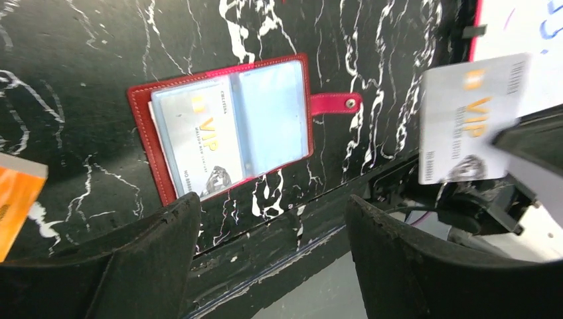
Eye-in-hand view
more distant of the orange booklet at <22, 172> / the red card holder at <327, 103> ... red card holder
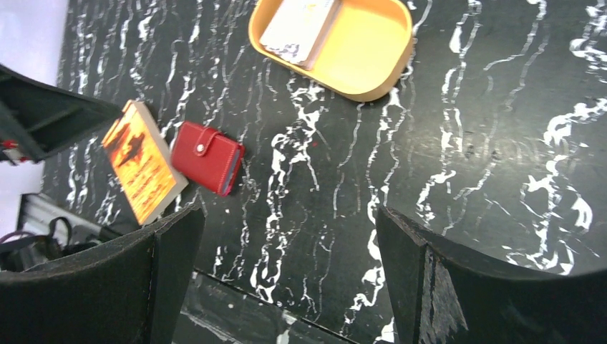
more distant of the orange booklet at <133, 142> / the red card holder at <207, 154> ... orange booklet
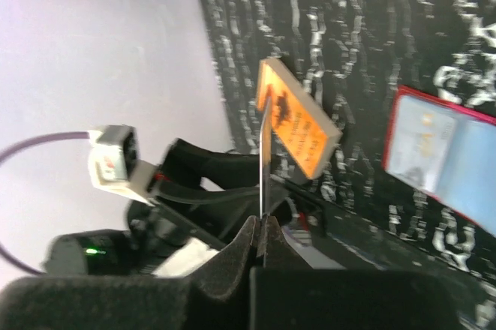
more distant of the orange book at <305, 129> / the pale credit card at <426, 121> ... orange book
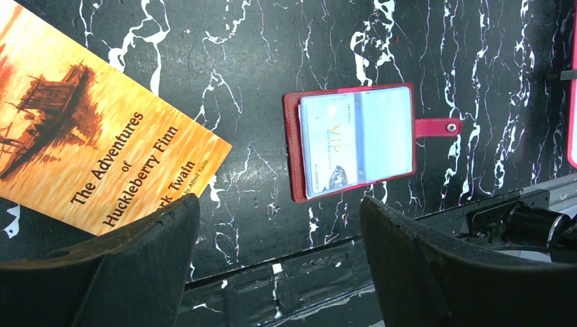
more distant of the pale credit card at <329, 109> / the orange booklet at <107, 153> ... pale credit card
